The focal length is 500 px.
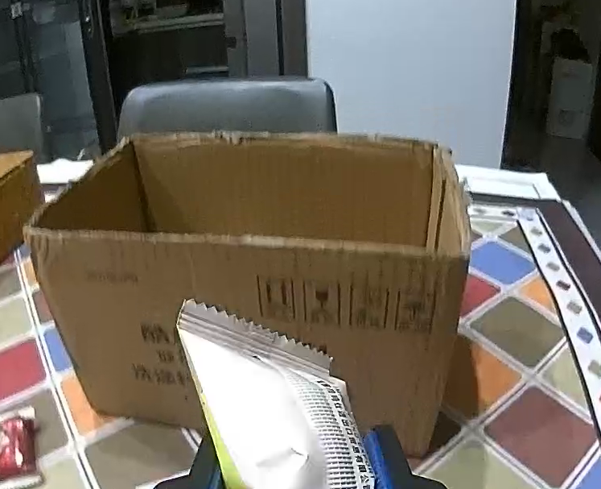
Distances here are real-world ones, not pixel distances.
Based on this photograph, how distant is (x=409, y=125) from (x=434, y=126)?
0.075 m

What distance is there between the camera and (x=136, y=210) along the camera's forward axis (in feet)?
1.229

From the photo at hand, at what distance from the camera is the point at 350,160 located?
34.0cm

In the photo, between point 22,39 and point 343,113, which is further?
point 22,39

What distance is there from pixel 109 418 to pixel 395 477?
285 mm

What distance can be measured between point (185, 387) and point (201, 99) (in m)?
0.604

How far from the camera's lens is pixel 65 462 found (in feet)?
0.921

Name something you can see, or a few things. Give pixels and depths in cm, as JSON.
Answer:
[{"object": "cardboard box", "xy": [258, 265], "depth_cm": 22.1}]

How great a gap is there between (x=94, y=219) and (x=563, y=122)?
139.29 inches

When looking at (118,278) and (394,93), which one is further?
(394,93)

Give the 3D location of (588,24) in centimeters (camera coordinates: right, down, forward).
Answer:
(201.8, -162.7, 285.8)

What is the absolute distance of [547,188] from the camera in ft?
2.095

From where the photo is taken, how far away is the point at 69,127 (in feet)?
5.764

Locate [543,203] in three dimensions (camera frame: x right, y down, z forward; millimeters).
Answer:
(316, -61, 595)

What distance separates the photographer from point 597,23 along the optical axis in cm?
273.5

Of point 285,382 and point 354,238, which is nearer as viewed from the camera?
point 285,382

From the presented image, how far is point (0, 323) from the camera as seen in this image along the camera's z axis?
0.415 m

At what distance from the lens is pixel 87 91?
5.496ft
